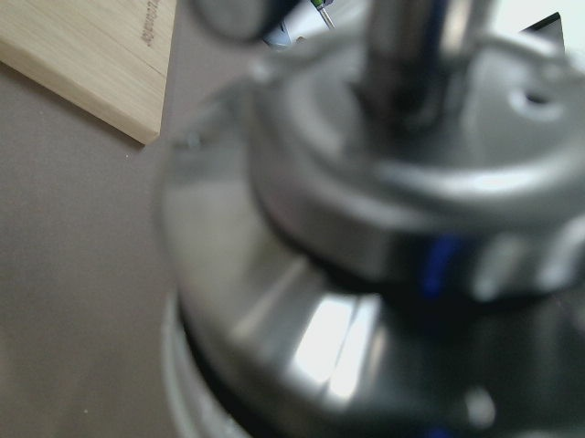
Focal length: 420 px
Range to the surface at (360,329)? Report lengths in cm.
About 16.1 cm.
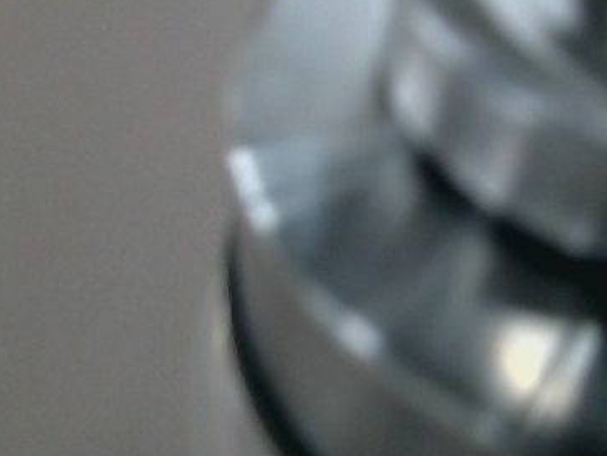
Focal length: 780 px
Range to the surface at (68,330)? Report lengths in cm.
About 23.3 cm.
